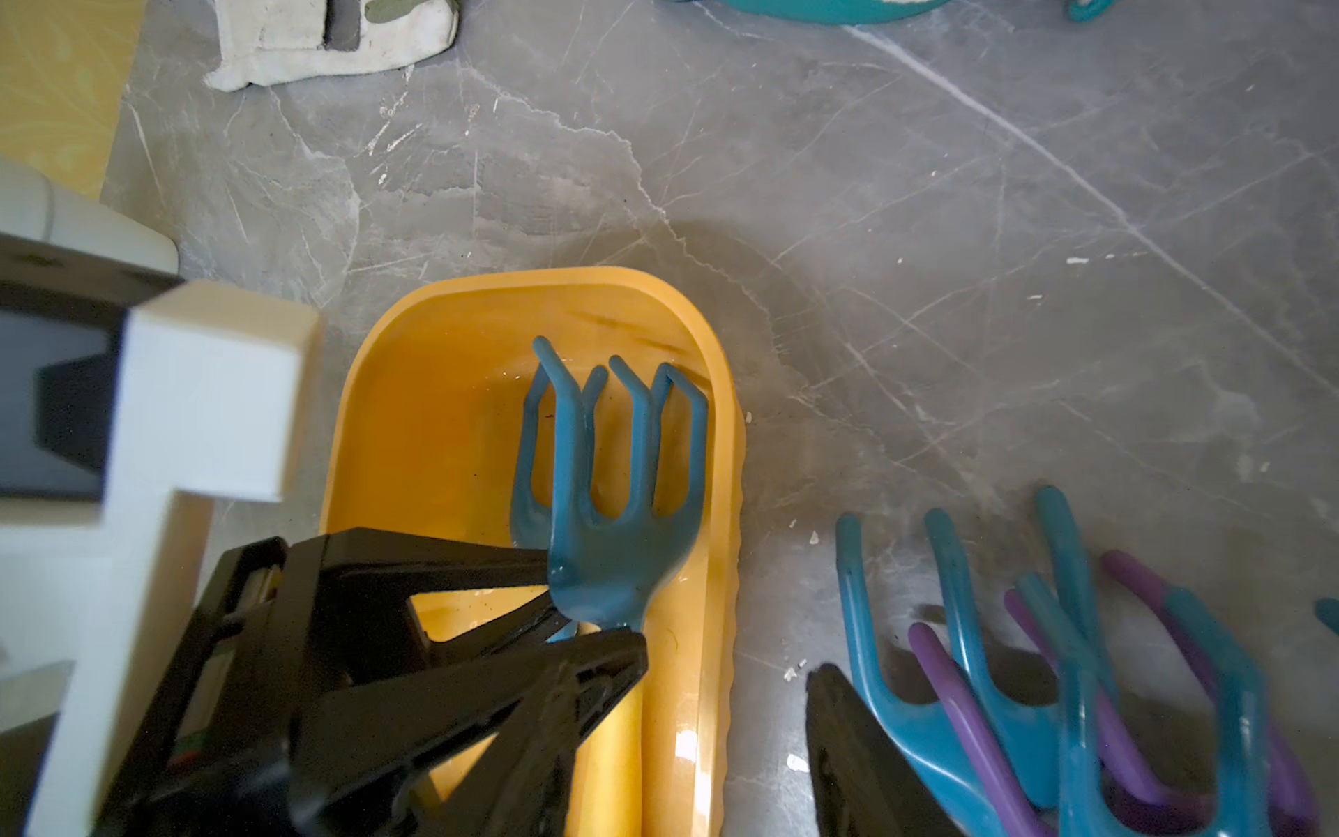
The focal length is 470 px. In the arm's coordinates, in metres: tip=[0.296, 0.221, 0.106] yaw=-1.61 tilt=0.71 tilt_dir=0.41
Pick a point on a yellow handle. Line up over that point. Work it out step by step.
Yellow handle: at (607, 777)
Spot straight below the gripper: (726, 643)
Offset right in the image ≈ -0.062 m
Offset up in the image ≈ -0.064 m
Image right, in the arm's axes = (cos(yaw), sin(yaw)) = (cos(-1.61), sin(-1.61)) = (-0.039, -0.999)
Image up, in the arm's axes = (-sin(yaw), cos(yaw)) = (0.999, -0.039)
Move = offset right × image right + offset up × image up = -0.062 × (-0.039, -0.999) + (-0.064) × (0.999, -0.039) = (-0.062, 0.064) m
New position = tip + move = (0.296, 0.221) + (-0.062, 0.064) = (0.234, 0.285) m
Distance to move = √((-0.062)² + 0.064²) = 0.089 m
Lined up before the move (within 0.02 m)? 0.089 ≥ 0.02, so no
